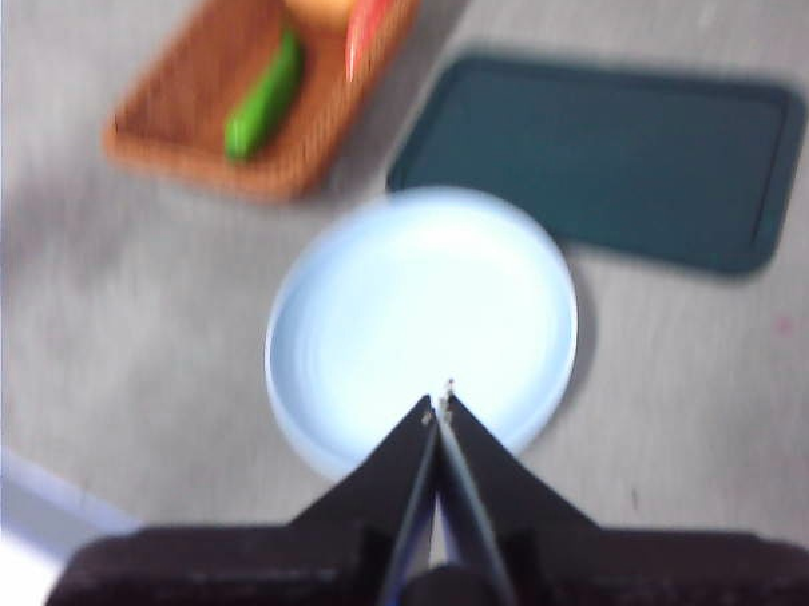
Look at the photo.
- fingertips → the tray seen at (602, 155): 34.9 centimetres
- side offset from the jaws to the plate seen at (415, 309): left: 1.6 centimetres
- hand lateral shift for the pepper: left: 13.8 centimetres
- the pepper vertical offset from gripper line, tool frame: up: 4.5 centimetres
- gripper advance to level with the plate: 27.4 centimetres
